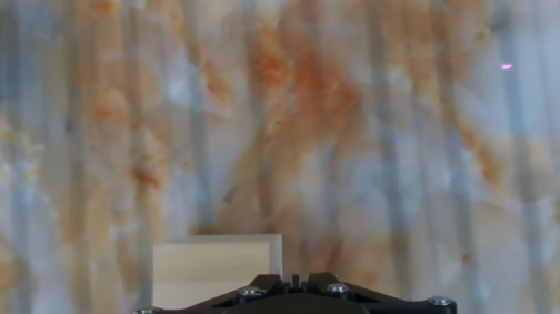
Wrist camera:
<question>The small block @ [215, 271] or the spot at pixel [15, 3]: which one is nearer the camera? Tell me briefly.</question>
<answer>Should be the small block @ [215, 271].</answer>
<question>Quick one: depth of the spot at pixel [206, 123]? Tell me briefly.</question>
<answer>The camera is 326 millimeters from the spot at pixel [206, 123].</answer>
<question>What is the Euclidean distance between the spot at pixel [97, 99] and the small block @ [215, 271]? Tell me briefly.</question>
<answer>Around 152 millimeters, point to point.</answer>
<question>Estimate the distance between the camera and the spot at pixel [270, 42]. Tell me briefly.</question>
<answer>Depth: 326 millimeters.</answer>
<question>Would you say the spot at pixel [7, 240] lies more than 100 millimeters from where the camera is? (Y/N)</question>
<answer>Y</answer>
